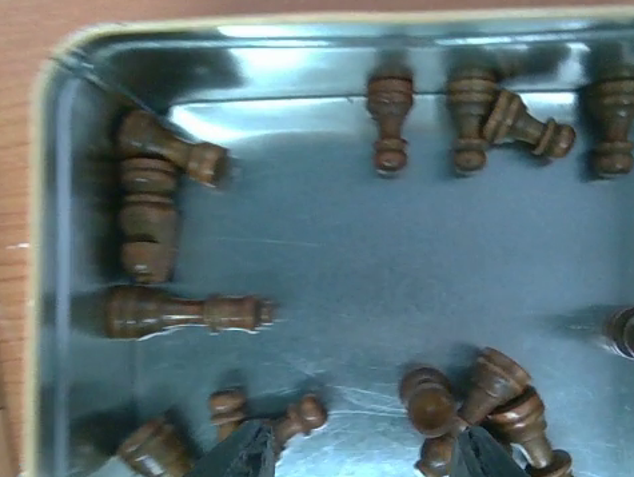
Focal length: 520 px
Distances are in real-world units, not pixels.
The distance separating the point at (232, 166) and the point at (350, 373) is roughly 7.9 centimetres.
The distance separating the point at (152, 83) and the point at (179, 156) is roughly 2.3 centimetres.
The distance separating the point at (446, 127) and the point at (621, 313) is roughly 8.0 centimetres.
Between the point at (621, 313) and the point at (232, 166), the object deeper in the scene is the point at (232, 166).
From where the picture was taken, the point at (446, 127) is about 17.1 centimetres away.
In camera coordinates, the point at (179, 156) has a depth of 16.9 centimetres.
Relative to the camera, the point at (350, 373) sits at a depth of 16.7 centimetres.
